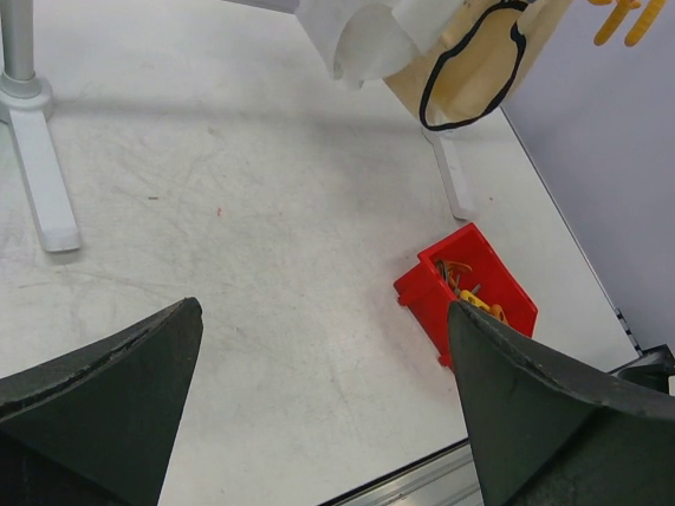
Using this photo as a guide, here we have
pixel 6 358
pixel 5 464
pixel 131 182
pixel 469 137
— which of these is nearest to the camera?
pixel 5 464

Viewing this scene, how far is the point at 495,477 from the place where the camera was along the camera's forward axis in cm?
10.4

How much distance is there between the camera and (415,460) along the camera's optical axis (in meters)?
0.50

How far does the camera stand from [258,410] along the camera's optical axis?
450mm

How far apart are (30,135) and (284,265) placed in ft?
0.94

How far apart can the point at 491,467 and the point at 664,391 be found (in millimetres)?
516

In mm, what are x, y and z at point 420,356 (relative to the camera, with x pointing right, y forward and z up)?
(101, 566, -126)

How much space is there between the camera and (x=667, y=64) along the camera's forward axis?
0.76 m

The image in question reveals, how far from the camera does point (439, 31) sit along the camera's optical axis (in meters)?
0.40

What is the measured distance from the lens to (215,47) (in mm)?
652

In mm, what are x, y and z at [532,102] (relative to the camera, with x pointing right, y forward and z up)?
(411, 971, 318)

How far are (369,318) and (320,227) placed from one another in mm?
129

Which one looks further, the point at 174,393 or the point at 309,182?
the point at 309,182

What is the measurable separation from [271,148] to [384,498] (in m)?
0.43

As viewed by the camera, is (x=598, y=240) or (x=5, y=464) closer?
(x=5, y=464)

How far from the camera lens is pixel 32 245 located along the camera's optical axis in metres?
0.43

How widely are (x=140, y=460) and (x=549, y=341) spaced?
688mm

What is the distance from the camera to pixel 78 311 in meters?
0.42

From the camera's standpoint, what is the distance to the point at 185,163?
54.2 centimetres

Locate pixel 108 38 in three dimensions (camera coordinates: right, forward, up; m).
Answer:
(-0.286, 0.576, 0.267)

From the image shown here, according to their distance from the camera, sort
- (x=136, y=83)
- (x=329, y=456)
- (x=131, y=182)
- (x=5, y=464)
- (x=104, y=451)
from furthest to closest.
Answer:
(x=136, y=83), (x=131, y=182), (x=329, y=456), (x=104, y=451), (x=5, y=464)

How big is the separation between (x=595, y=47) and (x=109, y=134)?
84.3 centimetres
